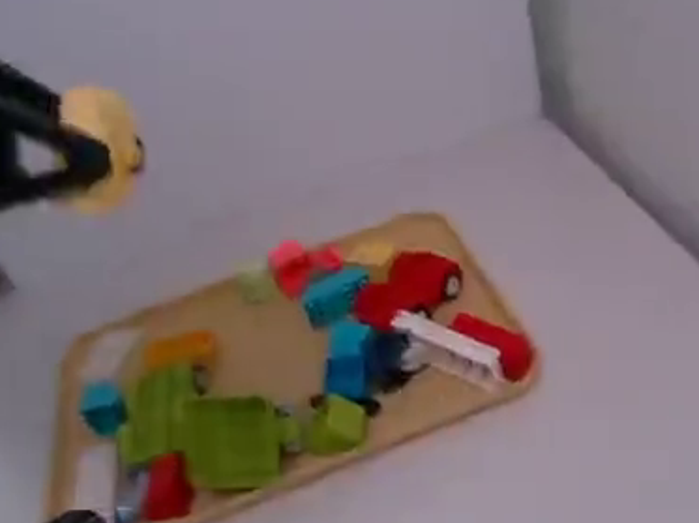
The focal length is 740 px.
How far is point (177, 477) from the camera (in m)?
0.518
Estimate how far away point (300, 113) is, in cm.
79.6
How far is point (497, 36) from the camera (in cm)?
82.3
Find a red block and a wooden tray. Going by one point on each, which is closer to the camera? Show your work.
Red block: at (169, 490), depth ~ 50.9 cm
Wooden tray: at (274, 355), depth ~ 63.1 cm
Compare the depths: 50.9 < 63.1
Closer to the camera: red block
